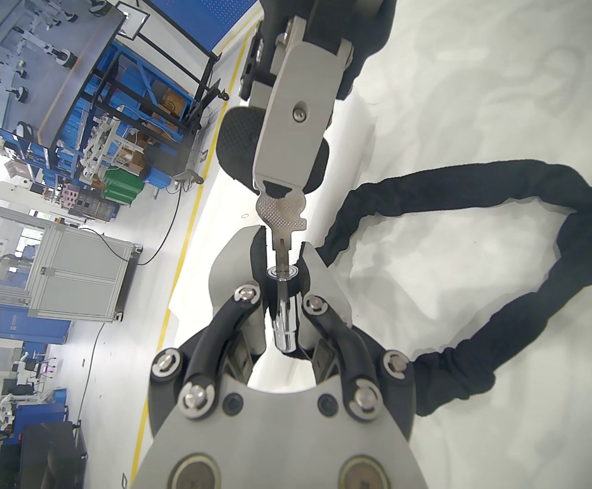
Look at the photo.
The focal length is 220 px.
Farther one, the spot at pixel x=59, y=280 or the short polished silver lock cylinder seen at x=282, y=323? Tell me briefly. The spot at pixel x=59, y=280 is further.
Going by depth from the camera, is the flat silver metal key seen at x=282, y=218 the nearer one relative to the spot at pixel x=51, y=380? Return a boolean. True
Not the pixel distance, the real one: how far is the spot at pixel x=248, y=146 from the short polished silver lock cylinder seen at x=282, y=323? Tell me briefly. Around 0.09 m, point to point.
Where along the depth axis is the spot at pixel x=495, y=411, counting from the camera? Tell me briefly. Approximately 0.12 m.
